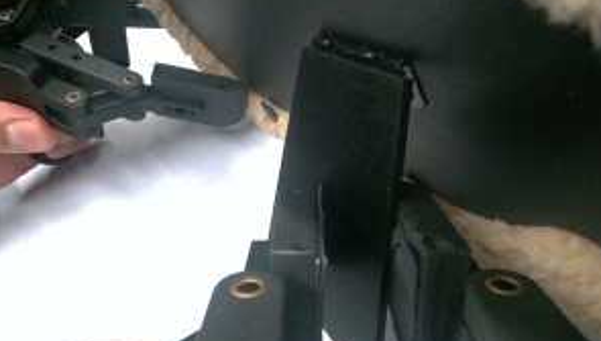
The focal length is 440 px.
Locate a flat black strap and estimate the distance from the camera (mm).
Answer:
(351, 168), 90 mm

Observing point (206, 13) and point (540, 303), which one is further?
point (206, 13)

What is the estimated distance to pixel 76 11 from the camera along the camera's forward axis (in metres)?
0.21

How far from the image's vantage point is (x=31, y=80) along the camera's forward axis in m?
0.17

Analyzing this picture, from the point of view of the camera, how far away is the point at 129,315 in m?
0.18

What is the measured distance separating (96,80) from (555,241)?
0.17m

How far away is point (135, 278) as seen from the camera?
0.19m

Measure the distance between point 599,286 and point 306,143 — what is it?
0.08 metres

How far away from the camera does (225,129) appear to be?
0.761ft

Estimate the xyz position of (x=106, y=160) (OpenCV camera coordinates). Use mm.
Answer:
(-114, -6, 263)

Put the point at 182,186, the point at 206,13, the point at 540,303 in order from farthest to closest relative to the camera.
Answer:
the point at 182,186 > the point at 206,13 > the point at 540,303

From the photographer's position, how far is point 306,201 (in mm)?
91

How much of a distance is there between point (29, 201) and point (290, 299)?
25.9 cm

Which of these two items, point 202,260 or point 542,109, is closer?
point 542,109

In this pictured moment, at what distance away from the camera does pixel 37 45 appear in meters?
0.18

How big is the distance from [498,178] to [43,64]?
6.79 inches

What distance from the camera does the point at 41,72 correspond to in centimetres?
17.6

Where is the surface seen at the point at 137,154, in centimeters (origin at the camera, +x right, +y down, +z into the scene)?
(-9.2, -0.9, 25.3)

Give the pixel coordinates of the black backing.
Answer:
[575,99]
